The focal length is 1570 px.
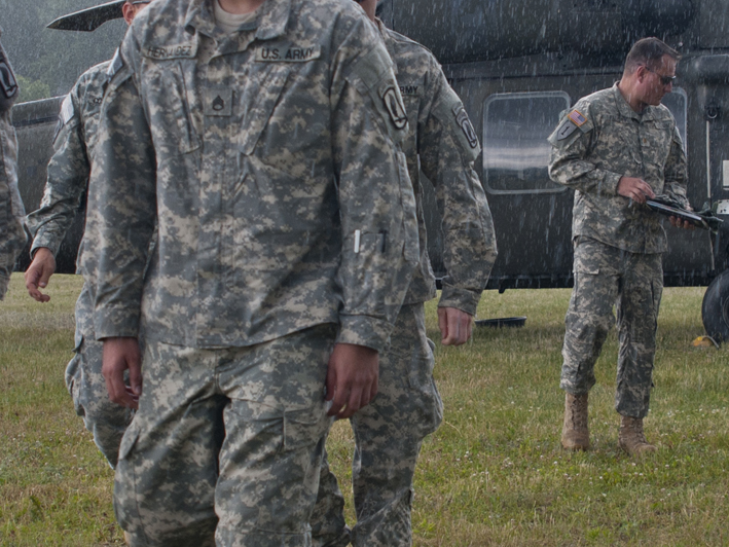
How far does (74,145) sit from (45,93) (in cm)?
6564

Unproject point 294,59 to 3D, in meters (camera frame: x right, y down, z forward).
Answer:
(-0.14, -0.44, 3.23)

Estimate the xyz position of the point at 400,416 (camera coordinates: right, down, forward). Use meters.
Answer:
(0.10, 0.41, 4.49)

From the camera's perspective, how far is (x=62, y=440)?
7.98 m

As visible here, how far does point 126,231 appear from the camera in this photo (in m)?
3.40

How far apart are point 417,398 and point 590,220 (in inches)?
126

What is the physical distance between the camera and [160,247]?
3319 millimetres

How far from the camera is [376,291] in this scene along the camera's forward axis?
3172 millimetres

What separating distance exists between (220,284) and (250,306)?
8cm

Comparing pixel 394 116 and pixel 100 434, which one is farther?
pixel 100 434

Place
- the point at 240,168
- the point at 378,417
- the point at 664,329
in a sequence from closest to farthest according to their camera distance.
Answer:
the point at 240,168, the point at 378,417, the point at 664,329

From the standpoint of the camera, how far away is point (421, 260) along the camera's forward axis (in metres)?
3.71

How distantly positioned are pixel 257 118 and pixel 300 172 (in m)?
0.14

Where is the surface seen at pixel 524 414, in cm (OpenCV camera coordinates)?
(86, 76, 853)

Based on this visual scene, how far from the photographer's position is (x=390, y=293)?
10.5 feet

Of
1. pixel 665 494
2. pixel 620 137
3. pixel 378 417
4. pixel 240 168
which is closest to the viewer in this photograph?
pixel 240 168

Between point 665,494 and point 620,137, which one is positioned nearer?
point 665,494

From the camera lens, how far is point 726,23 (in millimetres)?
12112

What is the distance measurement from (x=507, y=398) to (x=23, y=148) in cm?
553

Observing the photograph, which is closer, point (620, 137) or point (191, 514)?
point (191, 514)

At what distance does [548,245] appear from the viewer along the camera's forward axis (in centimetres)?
1244

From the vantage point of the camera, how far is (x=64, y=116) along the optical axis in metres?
5.66

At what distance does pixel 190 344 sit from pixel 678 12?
944 centimetres
